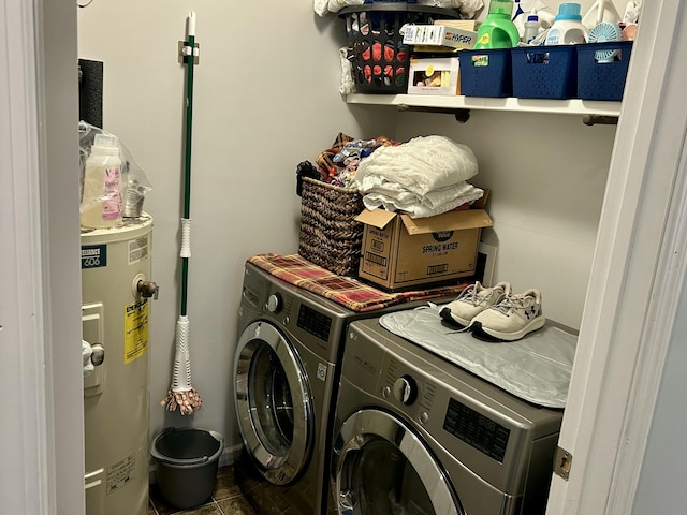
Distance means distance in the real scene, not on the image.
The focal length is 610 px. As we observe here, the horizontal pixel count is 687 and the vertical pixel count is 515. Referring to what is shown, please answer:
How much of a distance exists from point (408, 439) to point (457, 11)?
4.92 ft

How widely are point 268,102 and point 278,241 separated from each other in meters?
0.54

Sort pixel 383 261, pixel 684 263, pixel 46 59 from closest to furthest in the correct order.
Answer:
pixel 46 59, pixel 684 263, pixel 383 261

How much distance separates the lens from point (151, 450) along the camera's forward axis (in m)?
2.22

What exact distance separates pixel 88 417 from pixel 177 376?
2.23 ft

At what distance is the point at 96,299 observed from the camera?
152 cm

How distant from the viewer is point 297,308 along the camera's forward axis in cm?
191

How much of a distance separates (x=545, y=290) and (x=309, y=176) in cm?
94

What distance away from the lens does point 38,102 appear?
52cm

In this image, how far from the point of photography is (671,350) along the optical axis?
854mm

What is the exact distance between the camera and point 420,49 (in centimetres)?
206

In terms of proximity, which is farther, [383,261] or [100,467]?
[383,261]

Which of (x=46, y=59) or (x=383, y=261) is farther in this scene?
(x=383, y=261)

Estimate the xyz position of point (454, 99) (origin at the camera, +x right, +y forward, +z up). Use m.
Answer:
(0.35, 1.94, 0.51)

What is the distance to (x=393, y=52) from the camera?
210 cm

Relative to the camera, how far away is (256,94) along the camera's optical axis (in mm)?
2230

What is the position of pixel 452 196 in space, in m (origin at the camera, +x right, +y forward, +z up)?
(0.35, 1.94, 0.19)

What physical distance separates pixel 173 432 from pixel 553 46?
6.12 feet

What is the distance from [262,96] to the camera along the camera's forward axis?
7.36 ft

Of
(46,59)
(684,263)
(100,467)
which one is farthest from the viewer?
(100,467)

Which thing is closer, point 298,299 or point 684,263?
point 684,263

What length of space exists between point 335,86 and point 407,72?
0.36 m

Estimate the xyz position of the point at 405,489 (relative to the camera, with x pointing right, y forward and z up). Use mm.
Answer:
(161, 1588, -606)
